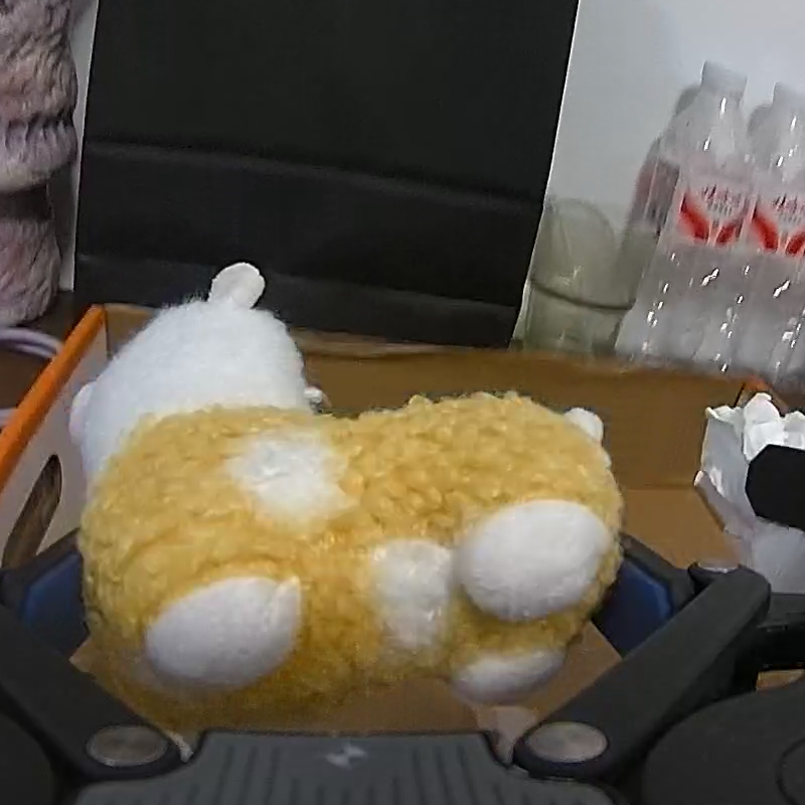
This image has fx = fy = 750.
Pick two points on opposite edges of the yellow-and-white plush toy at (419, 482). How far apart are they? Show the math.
Physical span ≈ 8.4 cm
Edge pixels: (87, 506), (609, 469)
Span in the image = √((609 - 87)² + (506 - 469)²) = 523 px
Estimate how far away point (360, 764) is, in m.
0.057
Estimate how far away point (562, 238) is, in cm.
50.5
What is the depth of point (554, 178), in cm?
51.8
